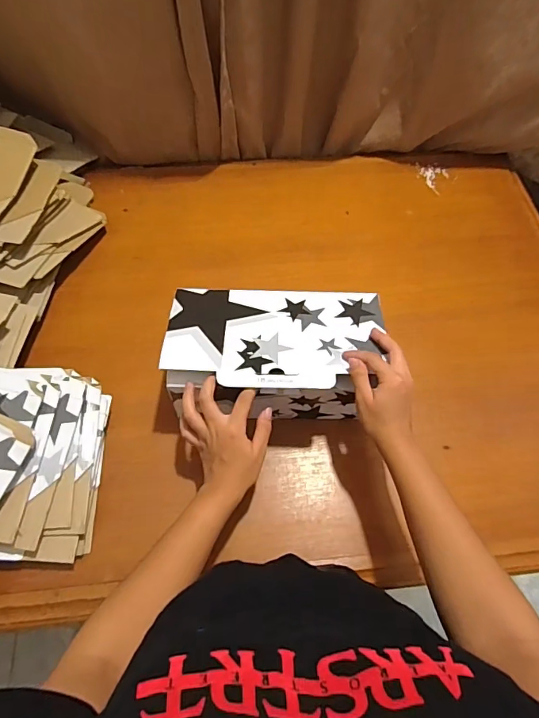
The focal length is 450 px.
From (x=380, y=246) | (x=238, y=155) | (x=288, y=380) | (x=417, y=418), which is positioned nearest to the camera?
(x=288, y=380)

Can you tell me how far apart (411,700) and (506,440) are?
0.498 metres

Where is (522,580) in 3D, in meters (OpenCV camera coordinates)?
(0.714, 0.625, 1.261)

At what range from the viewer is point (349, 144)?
89.6cm

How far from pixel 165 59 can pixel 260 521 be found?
2.265 ft

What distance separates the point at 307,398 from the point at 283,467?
0.340 ft

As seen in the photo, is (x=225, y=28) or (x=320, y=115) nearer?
(x=225, y=28)

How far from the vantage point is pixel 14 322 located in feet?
2.095

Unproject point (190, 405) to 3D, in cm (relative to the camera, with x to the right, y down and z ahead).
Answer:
(-9.3, 5.4, 52.5)

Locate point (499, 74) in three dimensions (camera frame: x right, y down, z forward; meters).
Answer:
(0.368, -0.456, 0.715)

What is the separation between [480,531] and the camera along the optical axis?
59.0cm

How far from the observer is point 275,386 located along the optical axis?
20.52 inches

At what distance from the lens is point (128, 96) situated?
0.733 metres

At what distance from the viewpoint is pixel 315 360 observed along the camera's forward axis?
53.7cm

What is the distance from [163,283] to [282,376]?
1.103 ft

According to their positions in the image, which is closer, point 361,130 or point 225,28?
point 225,28

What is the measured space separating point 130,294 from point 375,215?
1.521 ft

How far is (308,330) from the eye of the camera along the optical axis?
57.3 cm

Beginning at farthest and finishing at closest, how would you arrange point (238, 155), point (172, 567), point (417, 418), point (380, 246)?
point (238, 155) → point (380, 246) → point (417, 418) → point (172, 567)

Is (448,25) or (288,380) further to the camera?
(448,25)

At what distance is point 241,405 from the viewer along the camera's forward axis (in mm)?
516

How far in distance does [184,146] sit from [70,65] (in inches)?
8.97

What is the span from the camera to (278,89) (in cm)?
78.3
